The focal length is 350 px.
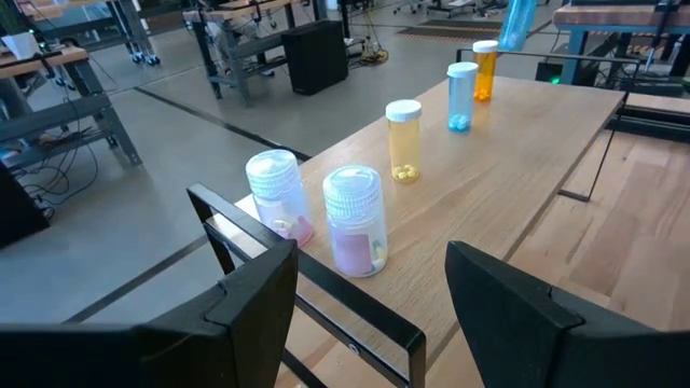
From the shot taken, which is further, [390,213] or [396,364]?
[390,213]

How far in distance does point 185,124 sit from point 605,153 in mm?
3260

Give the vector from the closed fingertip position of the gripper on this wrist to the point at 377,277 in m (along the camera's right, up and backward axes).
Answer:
(0.008, -0.029, -0.100)

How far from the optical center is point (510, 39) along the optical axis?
0.32 metres

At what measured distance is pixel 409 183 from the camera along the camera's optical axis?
28.3 cm

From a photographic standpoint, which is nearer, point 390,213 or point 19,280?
point 390,213

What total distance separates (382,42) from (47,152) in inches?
143.85

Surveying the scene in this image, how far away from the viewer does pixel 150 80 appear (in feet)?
14.23

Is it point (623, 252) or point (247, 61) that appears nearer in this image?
point (623, 252)

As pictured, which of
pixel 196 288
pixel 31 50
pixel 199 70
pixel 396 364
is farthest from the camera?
pixel 199 70

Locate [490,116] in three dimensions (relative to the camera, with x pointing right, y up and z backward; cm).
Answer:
(14.7, 8.2, -35.9)

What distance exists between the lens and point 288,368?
0.32 m

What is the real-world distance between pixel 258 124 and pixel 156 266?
1578mm

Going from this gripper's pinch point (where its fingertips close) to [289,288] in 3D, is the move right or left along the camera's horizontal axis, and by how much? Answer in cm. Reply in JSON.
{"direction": "left", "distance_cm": 2.5}

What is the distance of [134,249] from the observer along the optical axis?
5.984 feet

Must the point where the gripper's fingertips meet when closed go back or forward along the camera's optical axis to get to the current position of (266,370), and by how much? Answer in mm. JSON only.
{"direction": "back", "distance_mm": 34}

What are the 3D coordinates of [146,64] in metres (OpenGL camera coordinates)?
(-2.873, 1.896, -4.943)

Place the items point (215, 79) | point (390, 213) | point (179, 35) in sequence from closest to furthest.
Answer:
point (390, 213) < point (215, 79) < point (179, 35)

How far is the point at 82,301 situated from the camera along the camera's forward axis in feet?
5.17

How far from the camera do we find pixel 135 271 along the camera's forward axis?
5.551ft

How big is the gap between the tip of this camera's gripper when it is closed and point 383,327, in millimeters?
50

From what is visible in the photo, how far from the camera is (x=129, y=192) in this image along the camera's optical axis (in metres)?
2.31

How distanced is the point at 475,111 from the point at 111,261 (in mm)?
1979

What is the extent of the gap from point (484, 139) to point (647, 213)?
0.27 m

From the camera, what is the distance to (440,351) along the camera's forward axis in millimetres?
173

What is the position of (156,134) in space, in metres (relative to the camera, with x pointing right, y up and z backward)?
(-1.675, 0.551, -3.054)

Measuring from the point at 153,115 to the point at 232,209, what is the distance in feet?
12.45
